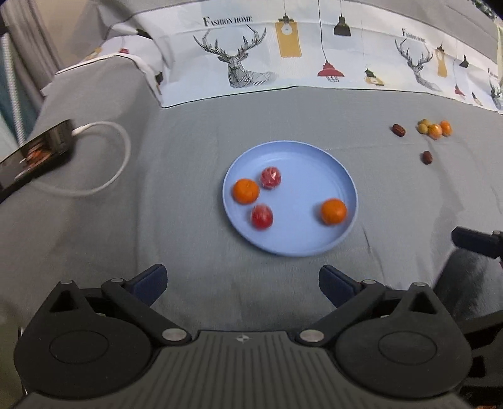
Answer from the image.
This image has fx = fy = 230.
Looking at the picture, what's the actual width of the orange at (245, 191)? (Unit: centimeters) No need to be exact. 4
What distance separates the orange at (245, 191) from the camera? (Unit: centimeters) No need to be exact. 33
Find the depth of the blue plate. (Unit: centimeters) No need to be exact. 36
